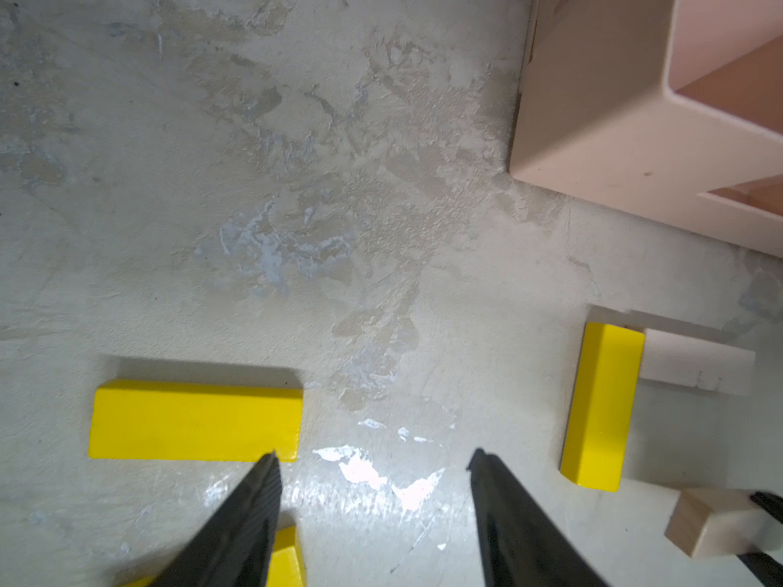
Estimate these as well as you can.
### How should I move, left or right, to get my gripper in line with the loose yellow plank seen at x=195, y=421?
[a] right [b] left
[b] left

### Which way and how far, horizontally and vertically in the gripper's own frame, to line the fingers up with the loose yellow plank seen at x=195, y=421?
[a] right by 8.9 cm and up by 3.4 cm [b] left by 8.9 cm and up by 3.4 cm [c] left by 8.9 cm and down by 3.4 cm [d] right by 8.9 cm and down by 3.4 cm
[c] left by 8.9 cm and down by 3.4 cm

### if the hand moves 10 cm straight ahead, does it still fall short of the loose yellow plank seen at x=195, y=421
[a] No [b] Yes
[a] No

